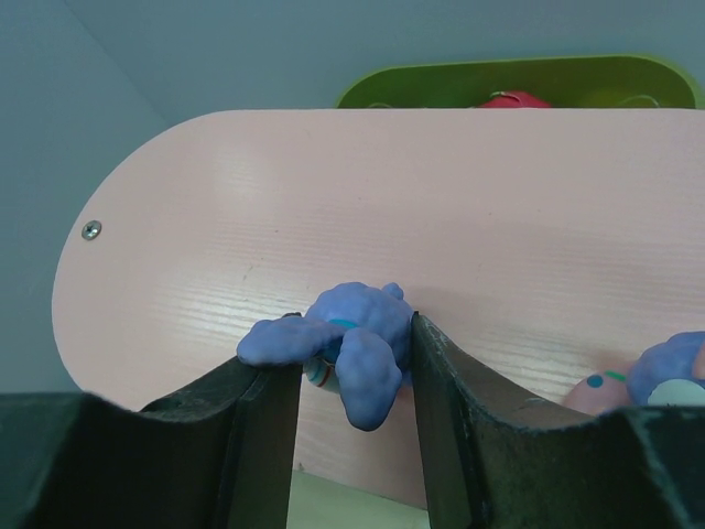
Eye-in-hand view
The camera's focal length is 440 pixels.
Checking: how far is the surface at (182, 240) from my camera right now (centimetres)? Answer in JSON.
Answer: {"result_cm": 23.1}
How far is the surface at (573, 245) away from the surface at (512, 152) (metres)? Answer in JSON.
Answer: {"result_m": 0.053}
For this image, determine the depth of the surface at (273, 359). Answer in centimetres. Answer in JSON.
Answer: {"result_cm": 9.9}
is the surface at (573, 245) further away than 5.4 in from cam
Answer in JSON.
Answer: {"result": true}
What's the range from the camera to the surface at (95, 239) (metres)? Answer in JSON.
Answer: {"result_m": 0.250}
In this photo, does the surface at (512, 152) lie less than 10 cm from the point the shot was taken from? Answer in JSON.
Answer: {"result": false}
